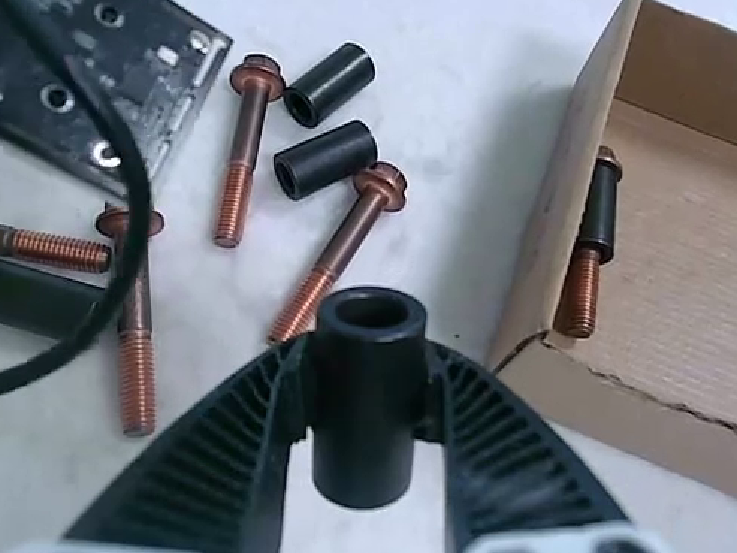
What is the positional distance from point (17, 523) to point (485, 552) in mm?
161

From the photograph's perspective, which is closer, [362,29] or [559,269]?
[559,269]

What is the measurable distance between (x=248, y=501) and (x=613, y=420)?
0.141m

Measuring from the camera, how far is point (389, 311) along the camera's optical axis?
13.2cm

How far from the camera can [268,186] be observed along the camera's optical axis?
24.9cm

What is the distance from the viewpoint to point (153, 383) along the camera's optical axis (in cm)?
20.5

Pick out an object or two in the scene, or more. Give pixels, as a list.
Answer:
- gripped sleeve [371,329]
- black cable [138,218]

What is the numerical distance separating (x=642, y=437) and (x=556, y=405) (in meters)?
0.026

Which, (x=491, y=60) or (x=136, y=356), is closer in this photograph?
(x=136, y=356)

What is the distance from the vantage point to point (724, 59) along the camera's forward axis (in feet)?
0.823

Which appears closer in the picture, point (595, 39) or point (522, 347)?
point (522, 347)

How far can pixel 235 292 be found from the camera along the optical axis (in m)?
0.228

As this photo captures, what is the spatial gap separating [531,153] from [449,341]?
94mm

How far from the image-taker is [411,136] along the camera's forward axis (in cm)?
26.9

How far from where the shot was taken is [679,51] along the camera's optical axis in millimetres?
255

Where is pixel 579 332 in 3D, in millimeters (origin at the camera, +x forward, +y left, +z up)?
(227, -72, -19)

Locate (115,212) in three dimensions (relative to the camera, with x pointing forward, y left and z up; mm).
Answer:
(225, 83, 21)

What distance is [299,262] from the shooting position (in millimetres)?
236
